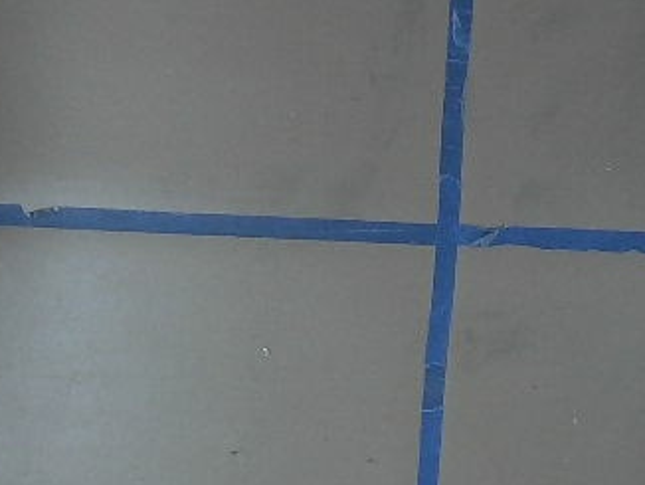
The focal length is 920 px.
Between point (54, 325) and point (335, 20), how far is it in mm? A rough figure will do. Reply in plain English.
The estimated distance from point (54, 325) to point (335, 20) is 187 millimetres.

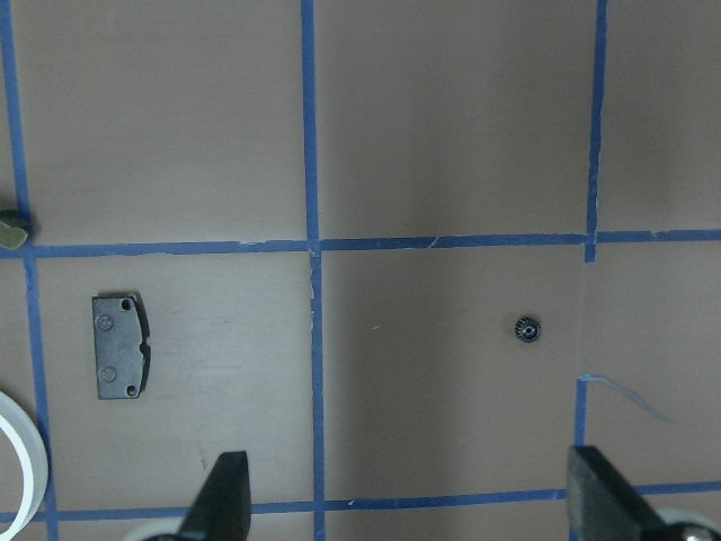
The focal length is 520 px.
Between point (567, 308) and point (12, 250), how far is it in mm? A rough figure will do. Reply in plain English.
The estimated distance from point (567, 308) to point (12, 250) is 480 millimetres.

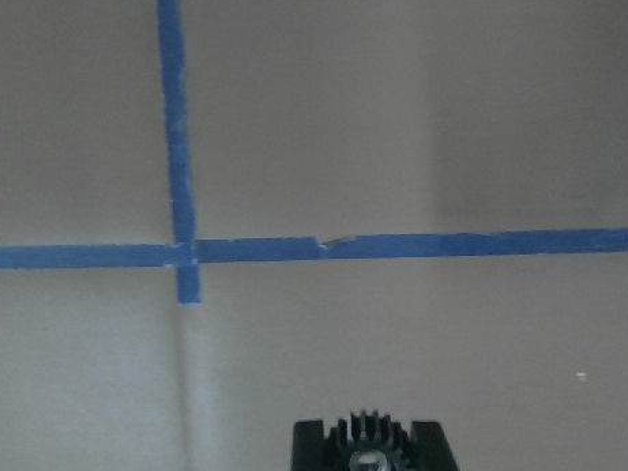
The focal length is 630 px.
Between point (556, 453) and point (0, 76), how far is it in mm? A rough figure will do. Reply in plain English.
The estimated distance from point (556, 453) to point (0, 76) is 283 millimetres.

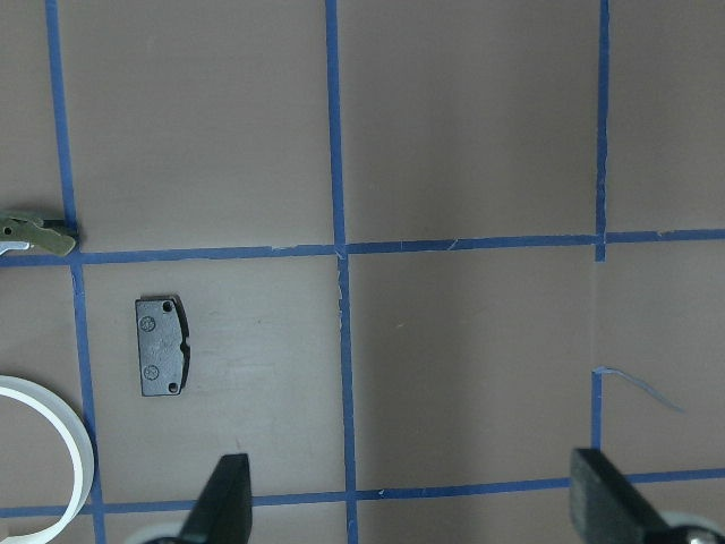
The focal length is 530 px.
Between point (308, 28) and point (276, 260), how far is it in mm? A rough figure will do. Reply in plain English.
The estimated distance from point (308, 28) to point (276, 260) is 205 millimetres.

